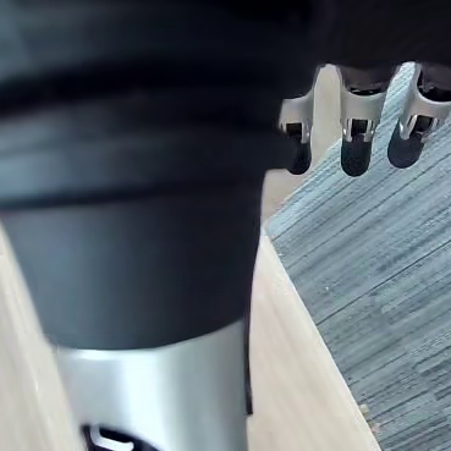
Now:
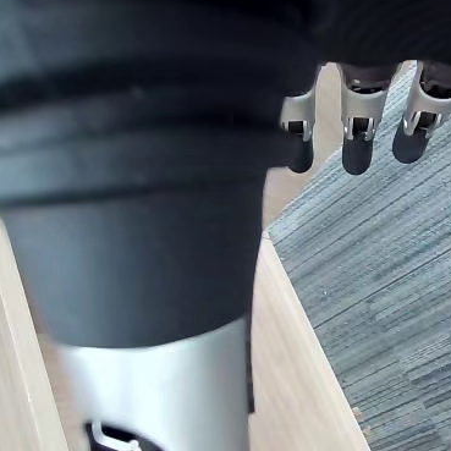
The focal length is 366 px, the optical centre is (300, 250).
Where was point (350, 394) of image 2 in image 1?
[357, 391]
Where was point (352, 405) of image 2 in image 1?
[359, 402]
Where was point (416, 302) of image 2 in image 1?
[422, 292]
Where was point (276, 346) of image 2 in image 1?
[279, 343]
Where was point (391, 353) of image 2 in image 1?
[399, 346]
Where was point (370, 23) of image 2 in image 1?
on the gripper
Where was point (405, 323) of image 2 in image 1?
[411, 314]
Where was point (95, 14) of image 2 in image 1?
on the gripper
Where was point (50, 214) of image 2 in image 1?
on the gripper
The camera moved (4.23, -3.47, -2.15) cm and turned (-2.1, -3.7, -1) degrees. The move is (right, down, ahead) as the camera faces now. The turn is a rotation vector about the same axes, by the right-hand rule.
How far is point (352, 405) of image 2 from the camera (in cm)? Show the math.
Same point in image 1: (359, 402)
Lens distortion: small
Without the rotation = (359, 402) rotated by (2.1, 3.7, 1) degrees = (380, 389)
Parallax in x = 380 - 352 = 28 px
Pixels from centre = 380 - 300 = 80 px
Depth = (focal length * move right - pixels from centre * move ahead) / parallax = (366 * 4.23 - 80 * (-2.15)) / 28 = (1548.18 - (-172)) / 28 = 1720.18 / 28 = 61.4 cm
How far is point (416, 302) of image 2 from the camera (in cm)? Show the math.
Same point in image 1: (422, 292)
Lens distortion: small
Without the rotation = (422, 292) rotated by (2.1, 3.7, 1) degrees = (448, 282)
Parallax in x = 448 - 416 = 32 px
Pixels from centre = 448 - 300 = 148 px
Depth = (focal length * move right - pixels from centre * move ahead) / parallax = (366 * 4.23 - 148 * (-2.15)) / 32 = (1548.18 - (-318.2)) / 32 = 1866.38 / 32 = 58.3 cm
